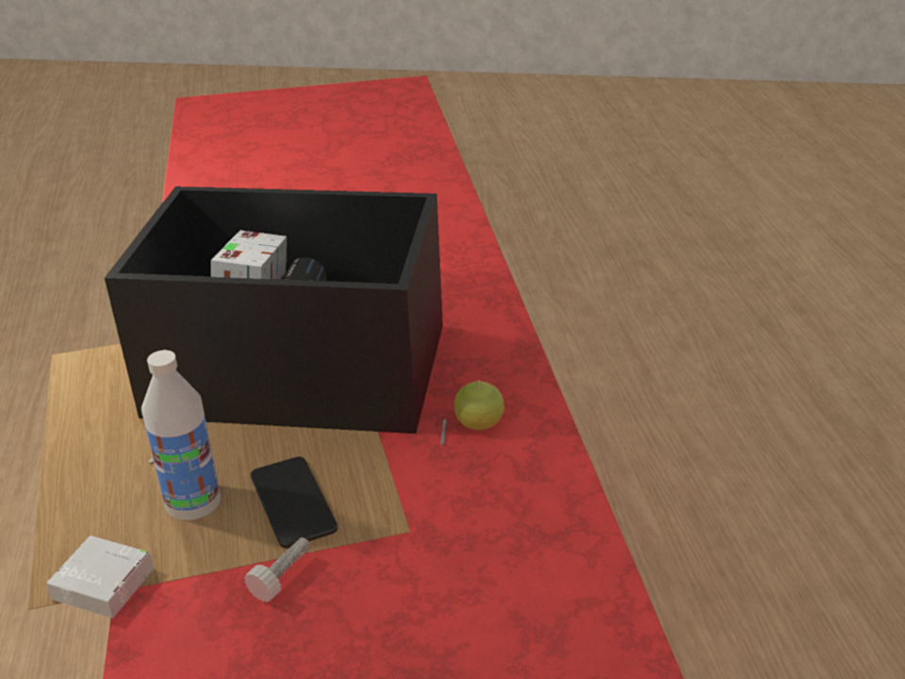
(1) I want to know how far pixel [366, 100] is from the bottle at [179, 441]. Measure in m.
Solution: 1.35
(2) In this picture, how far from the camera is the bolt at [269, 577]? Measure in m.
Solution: 1.16
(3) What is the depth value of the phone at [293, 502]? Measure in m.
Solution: 1.29
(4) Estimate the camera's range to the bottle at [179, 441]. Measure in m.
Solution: 1.22
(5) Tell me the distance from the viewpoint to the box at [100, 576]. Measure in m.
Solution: 1.18
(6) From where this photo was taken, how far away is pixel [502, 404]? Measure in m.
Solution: 1.40
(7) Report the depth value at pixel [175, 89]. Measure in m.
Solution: 4.80
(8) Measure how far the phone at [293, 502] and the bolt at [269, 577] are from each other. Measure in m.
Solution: 0.15
